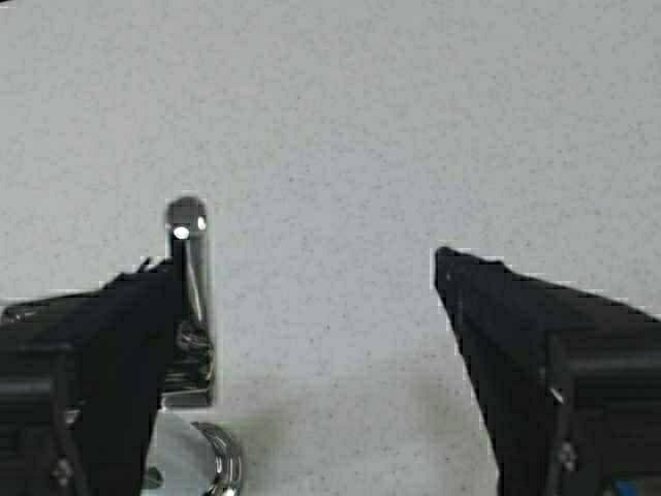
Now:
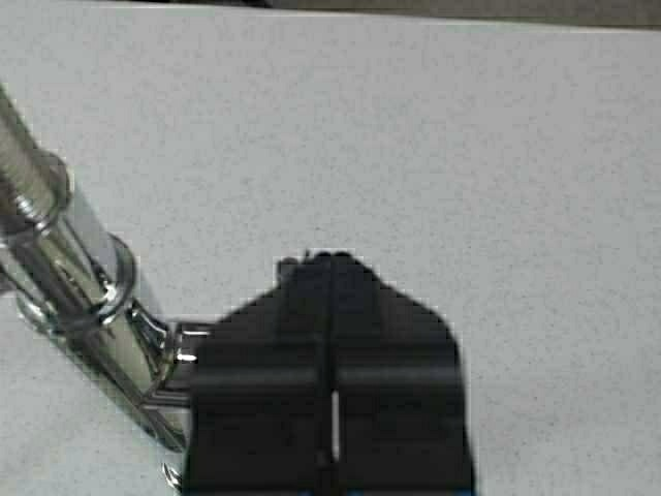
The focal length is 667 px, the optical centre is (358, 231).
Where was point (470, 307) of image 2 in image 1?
[425, 240]
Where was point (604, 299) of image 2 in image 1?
[586, 189]
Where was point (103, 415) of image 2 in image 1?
out of view
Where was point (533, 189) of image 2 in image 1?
[475, 86]
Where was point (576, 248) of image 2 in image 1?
[540, 139]
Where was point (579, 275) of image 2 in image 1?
[550, 169]
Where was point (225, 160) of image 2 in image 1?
[117, 148]
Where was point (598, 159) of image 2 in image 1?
[546, 32]
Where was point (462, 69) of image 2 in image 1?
out of view
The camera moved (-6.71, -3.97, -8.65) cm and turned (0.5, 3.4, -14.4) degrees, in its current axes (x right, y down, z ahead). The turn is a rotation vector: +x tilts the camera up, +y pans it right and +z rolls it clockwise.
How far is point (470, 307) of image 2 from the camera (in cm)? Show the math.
Same point in image 1: (425, 240)
Lens distortion: small
Without the rotation = (425, 240) rotated by (-0.5, -3.4, 14.4) degrees = (381, 257)
Disparity in x = 381 - 470 = -89 px
Pixels from centre = 381 - 358 = 23 px
Depth = (focal length × move right - pixels from centre × move ahead) / disparity = (667 × (-6.71) - 23 × (-8.65)) / (-89) = (-4475.57 - (-198.95)) / (-89) = -4276.62 / (-89) = 48.1 cm
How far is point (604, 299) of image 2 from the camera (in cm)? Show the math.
Same point in image 1: (586, 189)
Lens distortion: small
Without the rotation = (586, 189) rotated by (-0.5, -3.4, 14.4) degrees = (545, 248)
Disparity in x = 545 - 604 = -59 px
Pixels from centre = 545 - 358 = 187 px
Depth = (focal length × move right - pixels from centre × move ahead) / disparity = (667 × (-6.71) - 187 × (-8.65)) / (-59) = (-4475.57 - (-1617.55)) / (-59) = -2858.02 / (-59) = 48.4 cm
